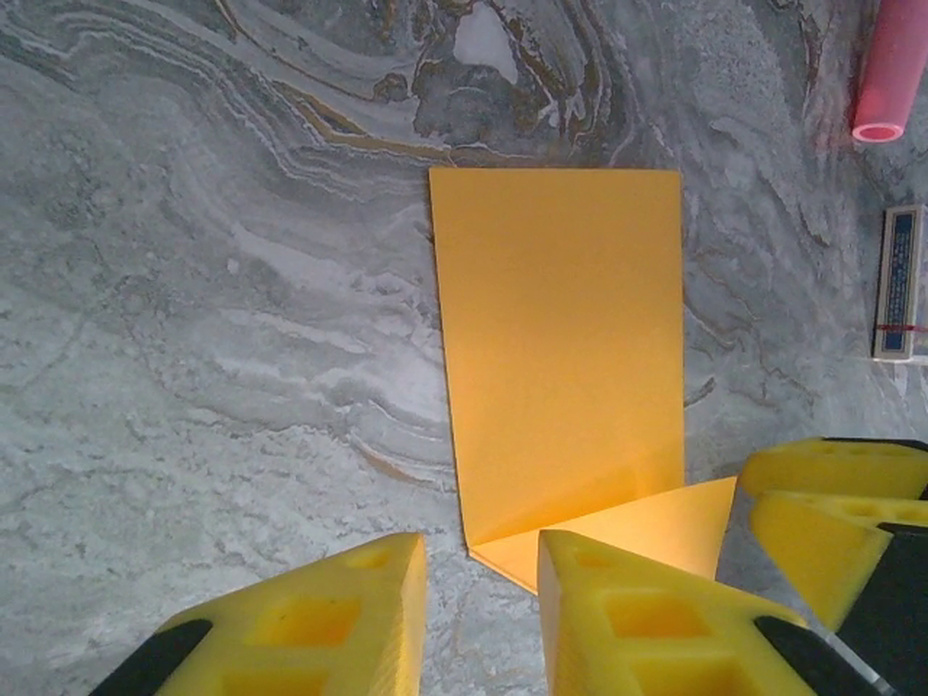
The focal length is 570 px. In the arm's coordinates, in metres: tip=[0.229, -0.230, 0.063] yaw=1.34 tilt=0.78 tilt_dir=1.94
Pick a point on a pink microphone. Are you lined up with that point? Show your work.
Pink microphone: pixel (888, 80)
Spot straight below the gripper: (343, 492)
Error right in the picture ≈ 0.282 m
Error up in the picture ≈ 0.160 m
Picture right, in the arm's axes = (cos(yaw), sin(yaw)) = (cos(1.34), sin(1.34)) = (0.229, 0.973)
Picture up, in the arm's axes = (-sin(yaw), cos(yaw)) = (-0.973, 0.229)
Move = error right × picture right + error up × picture up = 0.282 × (0.229, 0.973) + 0.160 × (-0.973, 0.229) = (-0.091, 0.311) m
Goal = tip + move = (0.229, -0.230) + (-0.091, 0.311) = (0.138, 0.081) m
Distance to move = √((-0.091)² + 0.311²) = 0.324 m
Lined up (within 0.02 m)? 0.324 ≥ 0.02, so no
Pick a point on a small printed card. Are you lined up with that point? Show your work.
Small printed card: pixel (901, 283)
Spot straight below the gripper: (343, 492)
Error right in the picture ≈ 0.335 m
Error up in the picture ≈ 0.061 m
Picture right, in the arm's axes = (cos(yaw), sin(yaw)) = (cos(1.34), sin(1.34)) = (0.229, 0.973)
Picture up, in the arm's axes = (-sin(yaw), cos(yaw)) = (-0.973, 0.229)
Move = error right × picture right + error up × picture up = 0.335 × (0.229, 0.973) + 0.061 × (-0.973, 0.229) = (0.017, 0.340) m
Goal = tip + move = (0.229, -0.230) + (0.017, 0.340) = (0.246, 0.110) m
Distance to move = √(0.017² + 0.340²) = 0.340 m
Lined up (within 0.02 m)? 0.340 ≥ 0.02, so no
